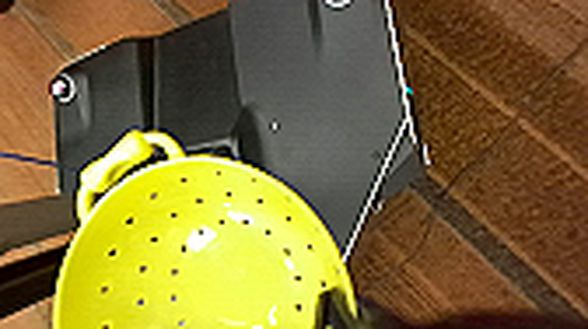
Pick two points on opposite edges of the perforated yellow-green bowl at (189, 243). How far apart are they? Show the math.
Actual span ≈ 11.5 cm
Edge pixels: (75, 243), (334, 243)
Span in pixels = 334 - 75 = 259 px
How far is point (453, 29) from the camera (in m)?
0.630
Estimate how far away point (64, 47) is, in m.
0.952
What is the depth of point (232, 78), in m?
0.503
